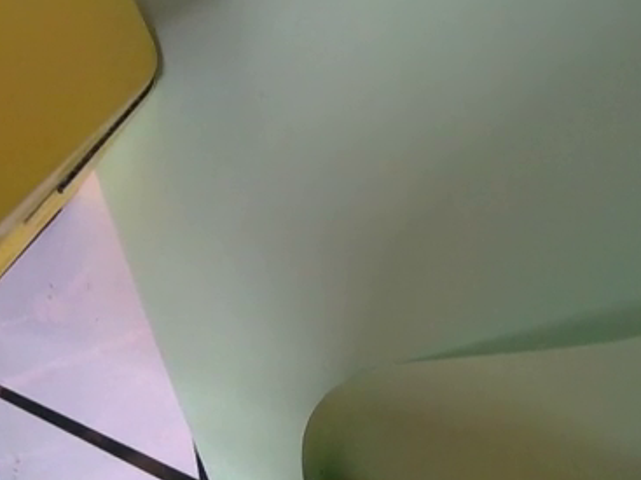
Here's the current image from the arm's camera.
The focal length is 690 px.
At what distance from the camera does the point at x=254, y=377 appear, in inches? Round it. The camera is 4 in from the point at x=254, y=377.
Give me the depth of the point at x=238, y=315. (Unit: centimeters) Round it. The point at x=238, y=315 sits about 10 cm away.
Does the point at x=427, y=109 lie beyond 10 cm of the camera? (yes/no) no
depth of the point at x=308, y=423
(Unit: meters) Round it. About 0.09 m.
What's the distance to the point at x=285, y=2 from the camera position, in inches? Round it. It's roughly 3 in from the lens.
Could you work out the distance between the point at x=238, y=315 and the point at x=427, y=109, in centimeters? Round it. They're about 4 cm apart.
